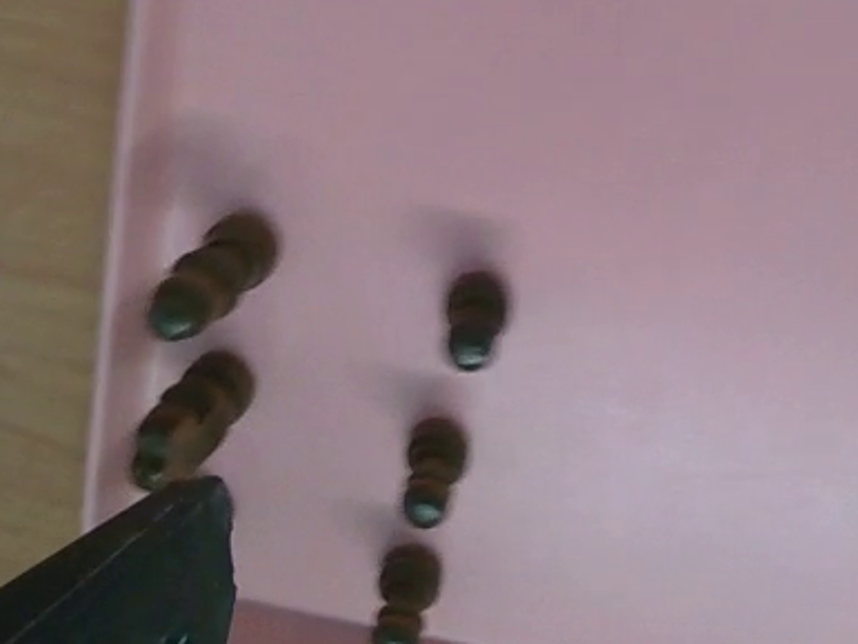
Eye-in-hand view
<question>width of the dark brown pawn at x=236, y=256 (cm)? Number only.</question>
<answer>1.4</answer>
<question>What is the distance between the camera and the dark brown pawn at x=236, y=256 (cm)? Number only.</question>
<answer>18.0</answer>
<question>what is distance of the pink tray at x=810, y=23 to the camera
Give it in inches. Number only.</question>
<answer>7.1</answer>
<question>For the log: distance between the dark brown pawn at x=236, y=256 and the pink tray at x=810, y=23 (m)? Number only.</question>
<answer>0.128</answer>
